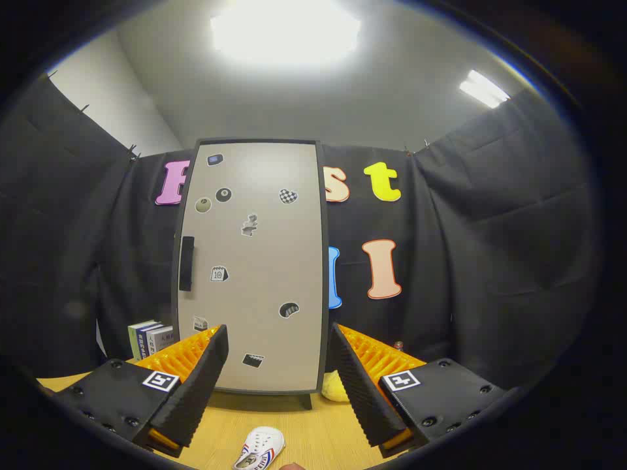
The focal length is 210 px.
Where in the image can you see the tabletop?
(311, 431)

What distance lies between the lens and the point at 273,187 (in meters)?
0.523

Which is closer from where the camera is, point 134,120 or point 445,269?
point 445,269

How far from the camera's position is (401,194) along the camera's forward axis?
114.0cm

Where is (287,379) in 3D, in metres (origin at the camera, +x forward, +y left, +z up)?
(0.402, 0.048, -0.399)

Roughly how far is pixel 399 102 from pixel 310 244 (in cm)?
250.4

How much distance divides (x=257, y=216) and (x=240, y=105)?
2.286 metres

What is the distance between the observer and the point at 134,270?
756 mm

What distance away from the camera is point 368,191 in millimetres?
1153

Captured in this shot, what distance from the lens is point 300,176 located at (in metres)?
0.543

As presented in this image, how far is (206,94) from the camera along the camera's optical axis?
1.668m

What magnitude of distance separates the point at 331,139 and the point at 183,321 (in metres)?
2.743

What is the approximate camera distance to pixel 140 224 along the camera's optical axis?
83.4cm

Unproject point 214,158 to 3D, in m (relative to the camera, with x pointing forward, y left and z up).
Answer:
(0.521, 0.270, 0.253)

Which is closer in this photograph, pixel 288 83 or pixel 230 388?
pixel 230 388

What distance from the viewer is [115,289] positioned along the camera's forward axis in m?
0.690

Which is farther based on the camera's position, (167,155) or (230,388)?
(167,155)

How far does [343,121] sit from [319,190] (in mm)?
2273
